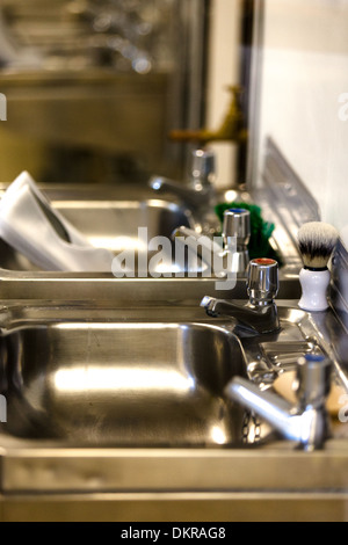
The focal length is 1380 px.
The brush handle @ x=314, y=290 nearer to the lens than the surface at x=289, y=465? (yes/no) no
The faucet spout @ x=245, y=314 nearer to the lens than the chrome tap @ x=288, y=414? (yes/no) no
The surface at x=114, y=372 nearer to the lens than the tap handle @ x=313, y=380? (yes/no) no
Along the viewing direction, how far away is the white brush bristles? 1.67 m
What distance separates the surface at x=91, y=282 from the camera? 1.78 m
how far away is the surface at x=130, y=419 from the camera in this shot 1.59 m
